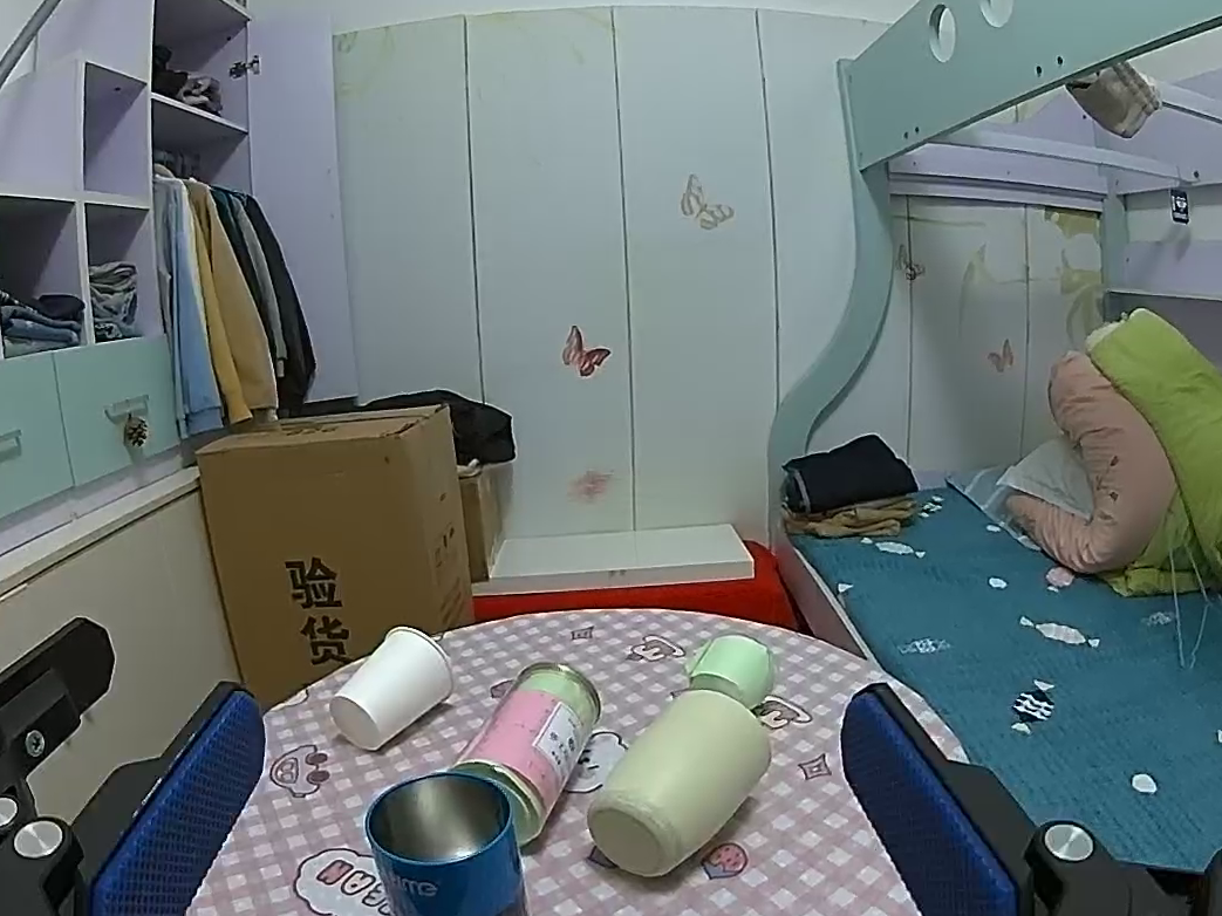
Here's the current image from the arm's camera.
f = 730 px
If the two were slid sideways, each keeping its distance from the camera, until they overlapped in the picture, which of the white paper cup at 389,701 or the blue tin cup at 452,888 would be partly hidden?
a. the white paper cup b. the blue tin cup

a

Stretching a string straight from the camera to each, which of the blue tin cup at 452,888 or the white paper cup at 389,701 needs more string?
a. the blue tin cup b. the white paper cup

b

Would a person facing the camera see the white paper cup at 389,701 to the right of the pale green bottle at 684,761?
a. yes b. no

a

